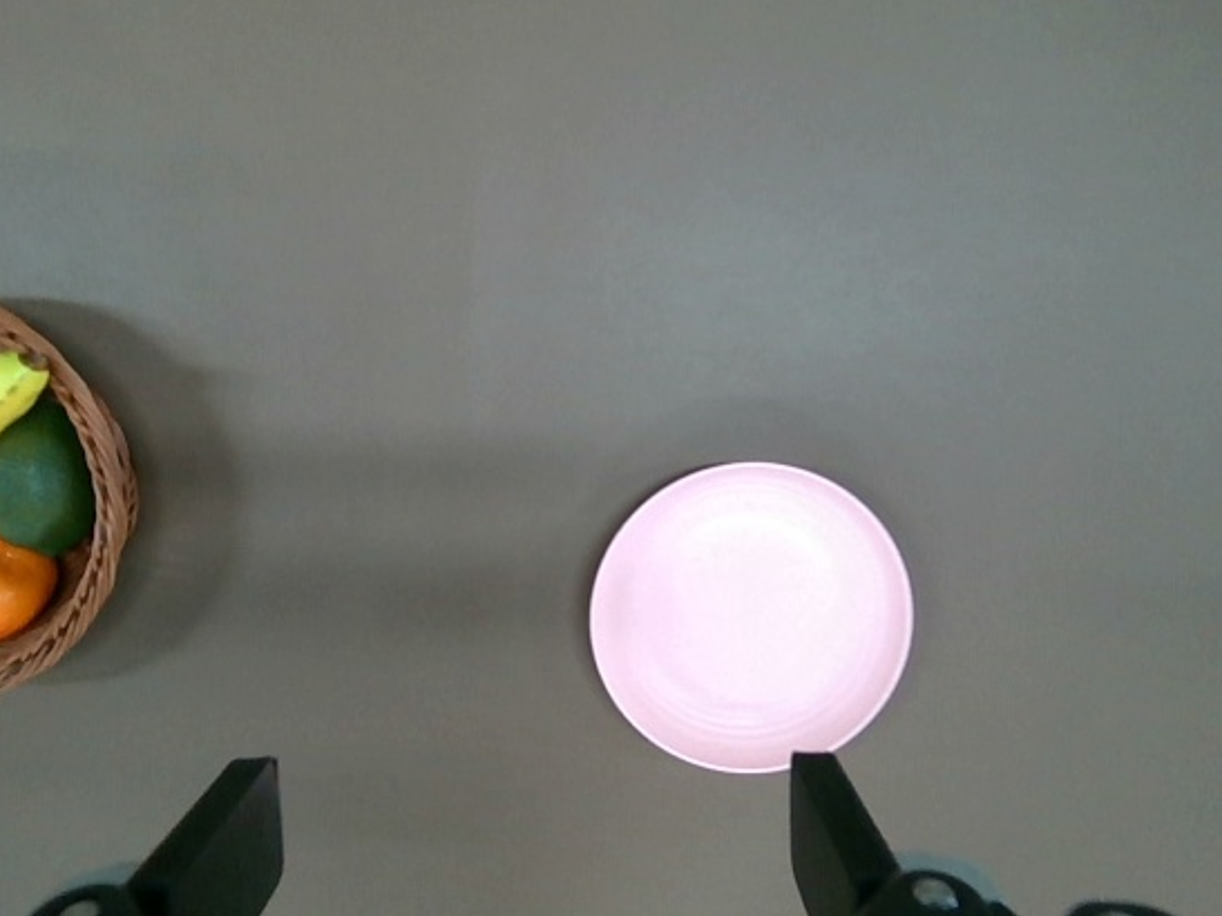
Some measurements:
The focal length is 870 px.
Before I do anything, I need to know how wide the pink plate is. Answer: 0.197m
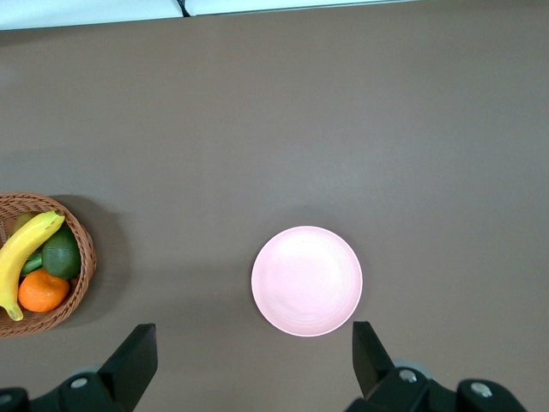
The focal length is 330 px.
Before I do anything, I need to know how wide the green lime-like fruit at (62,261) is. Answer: 0.075m
